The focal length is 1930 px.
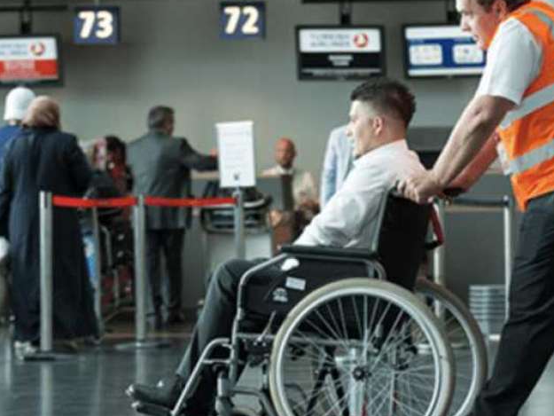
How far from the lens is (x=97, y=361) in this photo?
36.5ft

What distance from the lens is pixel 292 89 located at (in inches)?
729

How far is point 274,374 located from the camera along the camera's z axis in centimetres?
590

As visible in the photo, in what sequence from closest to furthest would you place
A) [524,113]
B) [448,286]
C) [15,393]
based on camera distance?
[524,113] → [15,393] → [448,286]

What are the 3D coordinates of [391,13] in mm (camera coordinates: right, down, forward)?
(1077, -1828, 18208)

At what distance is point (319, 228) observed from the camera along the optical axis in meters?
6.30

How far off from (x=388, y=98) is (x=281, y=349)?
3.27ft

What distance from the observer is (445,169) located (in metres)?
5.75

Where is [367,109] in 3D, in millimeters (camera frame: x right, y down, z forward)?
(300, -326, 6415)

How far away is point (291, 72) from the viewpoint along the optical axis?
60.7ft

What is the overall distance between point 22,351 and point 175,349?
1.13m

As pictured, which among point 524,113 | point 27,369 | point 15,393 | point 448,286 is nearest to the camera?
point 524,113

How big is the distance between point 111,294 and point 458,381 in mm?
6256

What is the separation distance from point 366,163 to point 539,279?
0.74 m

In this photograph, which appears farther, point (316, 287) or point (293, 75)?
point (293, 75)

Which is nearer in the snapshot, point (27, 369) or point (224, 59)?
point (27, 369)

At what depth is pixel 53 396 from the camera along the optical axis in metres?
8.82

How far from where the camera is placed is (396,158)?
6.28 metres

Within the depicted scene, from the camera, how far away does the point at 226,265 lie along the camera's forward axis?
6.20 m

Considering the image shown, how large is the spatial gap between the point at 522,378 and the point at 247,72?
12887 mm

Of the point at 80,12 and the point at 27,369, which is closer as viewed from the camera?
the point at 27,369

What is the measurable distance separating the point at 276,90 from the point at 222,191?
2325 millimetres

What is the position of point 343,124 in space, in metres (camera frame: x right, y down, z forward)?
(0.63, -0.79, 18.28)
